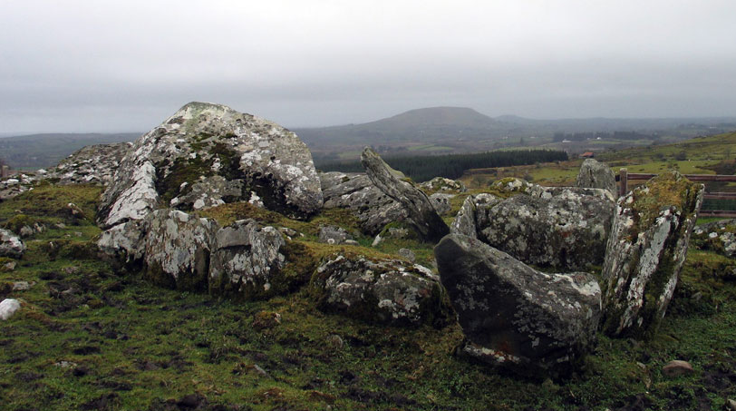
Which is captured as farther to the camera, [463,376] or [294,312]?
[294,312]

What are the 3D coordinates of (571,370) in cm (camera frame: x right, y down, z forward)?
(328, 266, 747)

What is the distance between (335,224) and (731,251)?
12.6 meters

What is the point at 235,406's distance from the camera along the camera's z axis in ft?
20.5

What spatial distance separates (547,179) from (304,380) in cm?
5888

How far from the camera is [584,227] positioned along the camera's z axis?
12997 millimetres

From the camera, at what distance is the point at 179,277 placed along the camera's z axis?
11000 mm

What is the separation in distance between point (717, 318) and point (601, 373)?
396 centimetres

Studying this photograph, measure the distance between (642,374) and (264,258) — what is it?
25.2 feet

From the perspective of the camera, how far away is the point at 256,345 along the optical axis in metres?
8.46

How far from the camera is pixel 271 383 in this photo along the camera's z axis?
23.3 feet

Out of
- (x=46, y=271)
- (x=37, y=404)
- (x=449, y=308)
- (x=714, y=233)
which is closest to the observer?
(x=37, y=404)

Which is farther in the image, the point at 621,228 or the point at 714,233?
the point at 714,233

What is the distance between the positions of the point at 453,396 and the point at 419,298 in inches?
88.8

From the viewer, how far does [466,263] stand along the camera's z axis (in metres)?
7.81

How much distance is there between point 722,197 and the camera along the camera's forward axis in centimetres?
1907

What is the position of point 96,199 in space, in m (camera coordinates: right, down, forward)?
(-11.31, -0.26, 19.88)

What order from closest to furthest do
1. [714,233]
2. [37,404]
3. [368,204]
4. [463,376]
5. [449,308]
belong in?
[37,404]
[463,376]
[449,308]
[714,233]
[368,204]

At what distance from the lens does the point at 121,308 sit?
9.86 metres

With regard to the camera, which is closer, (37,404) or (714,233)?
(37,404)

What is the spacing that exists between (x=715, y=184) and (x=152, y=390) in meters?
40.5

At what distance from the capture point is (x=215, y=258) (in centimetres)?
1081

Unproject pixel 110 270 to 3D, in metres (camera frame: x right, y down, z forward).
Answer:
(-6.34, 1.61, 11.69)
